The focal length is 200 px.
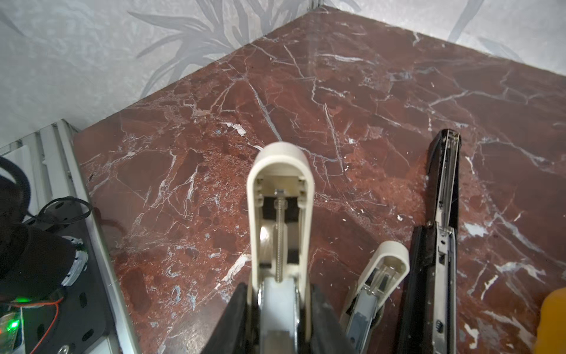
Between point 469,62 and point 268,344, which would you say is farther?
point 469,62

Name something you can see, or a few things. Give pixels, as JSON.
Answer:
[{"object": "cream stapler", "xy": [280, 214]}]

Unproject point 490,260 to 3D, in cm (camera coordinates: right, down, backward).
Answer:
(22.5, 8.0, -20.7)

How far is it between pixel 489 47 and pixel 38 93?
2.918 ft

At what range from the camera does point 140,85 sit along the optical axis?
1.508ft

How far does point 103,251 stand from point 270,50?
0.48 metres

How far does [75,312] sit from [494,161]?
1.729 feet

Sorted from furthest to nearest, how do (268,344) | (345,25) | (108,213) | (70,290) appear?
1. (345,25)
2. (108,213)
3. (70,290)
4. (268,344)

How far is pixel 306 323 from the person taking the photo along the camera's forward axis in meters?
0.07

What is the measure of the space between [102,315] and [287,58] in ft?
1.64

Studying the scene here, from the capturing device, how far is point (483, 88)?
343 millimetres

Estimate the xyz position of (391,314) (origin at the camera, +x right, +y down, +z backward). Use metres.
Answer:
(0.111, 0.122, -0.191)

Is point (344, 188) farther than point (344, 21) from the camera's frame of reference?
No

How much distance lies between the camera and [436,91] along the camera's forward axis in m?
0.35

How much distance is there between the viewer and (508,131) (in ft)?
0.96

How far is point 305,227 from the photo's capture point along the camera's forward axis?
7.0cm

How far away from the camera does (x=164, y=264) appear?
234mm

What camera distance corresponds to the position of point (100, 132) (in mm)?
371
